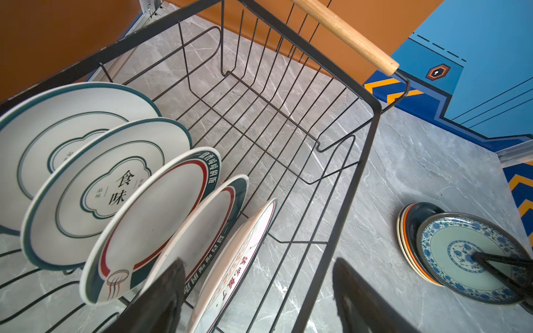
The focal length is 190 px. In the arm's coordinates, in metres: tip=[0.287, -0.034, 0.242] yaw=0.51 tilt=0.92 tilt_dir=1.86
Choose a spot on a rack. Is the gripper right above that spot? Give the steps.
Rack: at (289, 120)
Going straight down, the gripper lands at: (230, 263)
Gap right in the picture ~ 0.140 m
Gap up in the picture ~ 0.268 m
Picture right, in the arm's axes = (cos(yaw), sin(yaw)) = (cos(0.51), sin(0.51)) = (0.873, 0.488)
Picture up, in the arm's axes = (-sin(yaw), cos(yaw)) = (-0.488, 0.873)
Move = gap right * picture right + gap up * picture up = 0.140 * (0.873, 0.488) + 0.268 * (-0.488, 0.873) = (-0.009, 0.302) m
Target = tip + move = (0.287, -0.034) + (-0.009, 0.302) = (0.278, 0.268) m
Length of the move = sqrt((-0.009)**2 + 0.302**2) = 0.302 m
Lined up (within 0.02 m)? 0.302 >= 0.02, so no
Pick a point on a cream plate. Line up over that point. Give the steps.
Cream plate: at (187, 190)
Going straight down, the gripper lands at: (230, 263)
Gap right in the picture ~ -0.051 m
Gap up in the picture ~ 0.079 m
Picture right, in the arm's axes = (cos(yaw), sin(yaw)) = (cos(0.51), sin(0.51)) = (0.873, 0.488)
Picture up, in the arm's axes = (-sin(yaw), cos(yaw)) = (-0.488, 0.873)
Move = gap right * picture right + gap up * picture up = -0.051 * (0.873, 0.488) + 0.079 * (-0.488, 0.873) = (-0.083, 0.044) m
Target = tip + move = (0.287, -0.034) + (-0.083, 0.044) = (0.204, 0.010) m
Length of the move = sqrt((-0.083)**2 + 0.044**2) = 0.094 m
Already lined up (within 0.02 m)? 0.094 >= 0.02, so no
